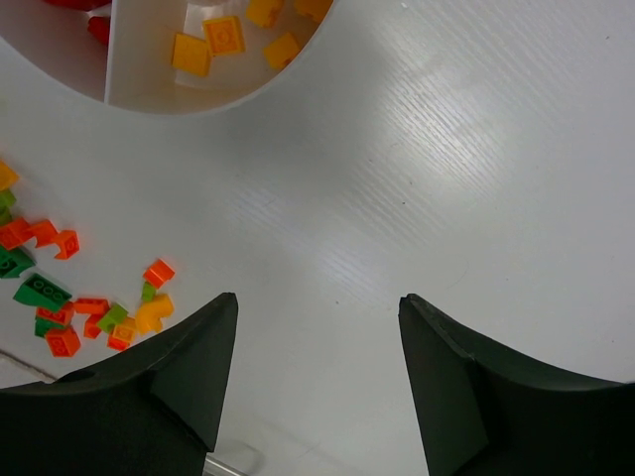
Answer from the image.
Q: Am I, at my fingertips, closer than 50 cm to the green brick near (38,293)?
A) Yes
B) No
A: A
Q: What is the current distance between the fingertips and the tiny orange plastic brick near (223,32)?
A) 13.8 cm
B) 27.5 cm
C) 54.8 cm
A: A
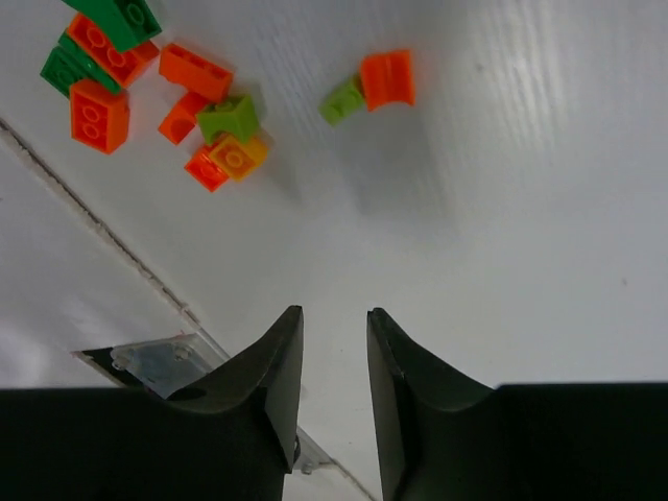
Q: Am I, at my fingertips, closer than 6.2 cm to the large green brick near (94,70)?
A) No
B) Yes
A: A
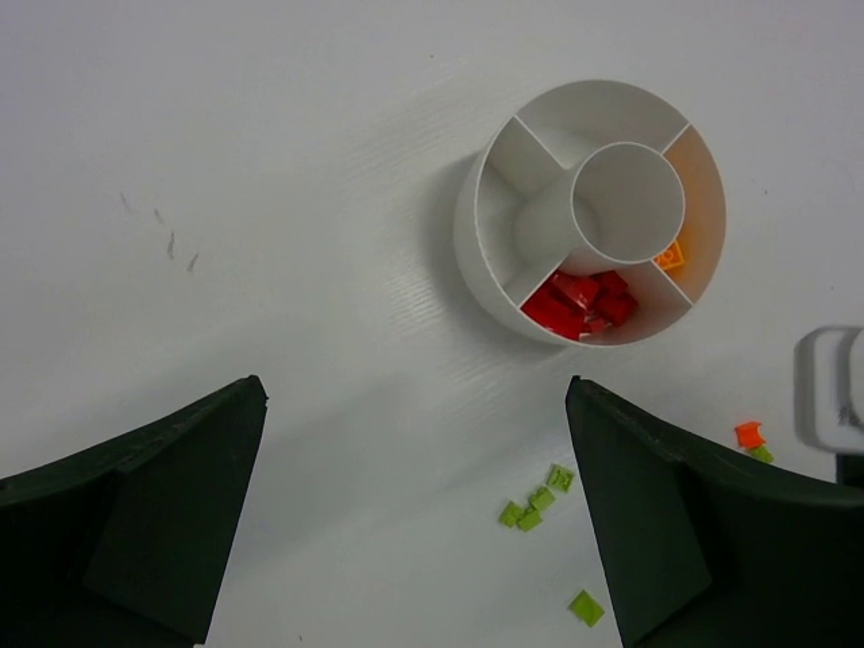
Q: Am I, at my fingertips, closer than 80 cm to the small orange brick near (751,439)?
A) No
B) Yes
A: B
